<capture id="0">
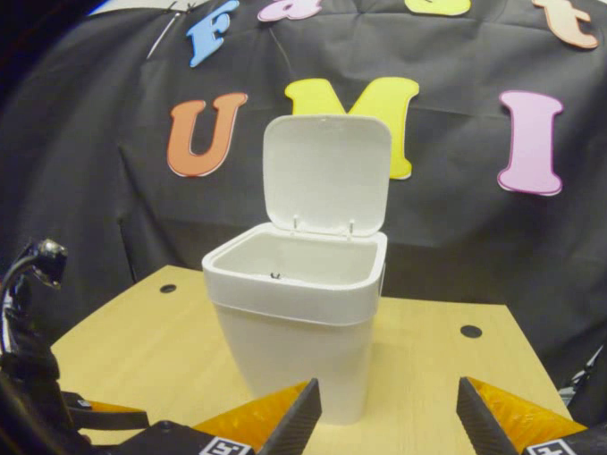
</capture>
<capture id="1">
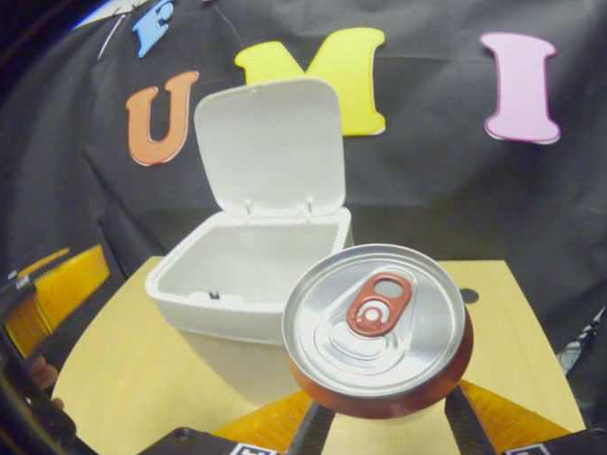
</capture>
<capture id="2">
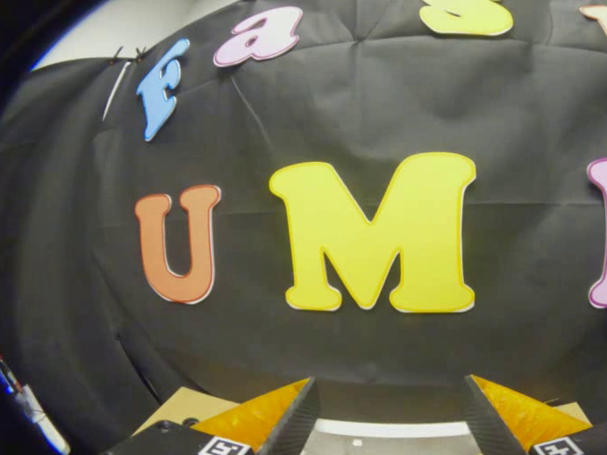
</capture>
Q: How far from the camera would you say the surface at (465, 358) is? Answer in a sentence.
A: The image puts the surface at (465, 358) at a depth of 39 centimetres.
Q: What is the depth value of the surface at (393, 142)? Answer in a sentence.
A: The surface at (393, 142) sits 44 centimetres from the camera.
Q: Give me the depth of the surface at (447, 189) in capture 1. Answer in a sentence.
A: Judging by eye, the surface at (447, 189) in capture 1 is 55 centimetres from the camera.
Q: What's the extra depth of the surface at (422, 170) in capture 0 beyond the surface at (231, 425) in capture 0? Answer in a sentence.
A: The offset in depth of the surface at (422, 170) in capture 0 relative to the surface at (231, 425) in capture 0 is 53 centimetres.
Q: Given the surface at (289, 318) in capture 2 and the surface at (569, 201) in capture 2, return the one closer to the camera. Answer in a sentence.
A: Checking the surface at (289, 318) in capture 2 against the surface at (569, 201) in capture 2, the one with less depth is the surface at (569, 201) in capture 2.
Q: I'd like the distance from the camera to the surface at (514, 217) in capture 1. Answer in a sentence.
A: The surface at (514, 217) in capture 1 appears at a camera distance of 52 centimetres.
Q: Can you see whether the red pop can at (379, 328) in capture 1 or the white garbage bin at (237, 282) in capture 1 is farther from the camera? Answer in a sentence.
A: Comparing how far the red pop can at (379, 328) in capture 1 and the white garbage bin at (237, 282) in capture 1 are from the camera, the farther is the white garbage bin.
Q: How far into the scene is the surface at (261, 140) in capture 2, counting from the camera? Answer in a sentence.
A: The camera sees the surface at (261, 140) in capture 2 at a depth of 54 centimetres.
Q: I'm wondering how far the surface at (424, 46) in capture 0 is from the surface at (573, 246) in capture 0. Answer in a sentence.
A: The distance separating the surface at (573, 246) in capture 0 and the surface at (424, 46) in capture 0 is roughly 72 centimetres.
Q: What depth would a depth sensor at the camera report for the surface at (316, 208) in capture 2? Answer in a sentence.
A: The image puts the surface at (316, 208) in capture 2 at a depth of 49 centimetres.
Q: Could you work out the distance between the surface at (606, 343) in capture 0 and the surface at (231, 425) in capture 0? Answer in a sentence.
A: Measured in 3D, the distance from the surface at (606, 343) in capture 0 to the surface at (231, 425) in capture 0 is 103 centimetres.
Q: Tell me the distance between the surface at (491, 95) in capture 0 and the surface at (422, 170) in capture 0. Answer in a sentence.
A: The direct distance between the surface at (491, 95) in capture 0 and the surface at (422, 170) in capture 0 works out to 29 centimetres.
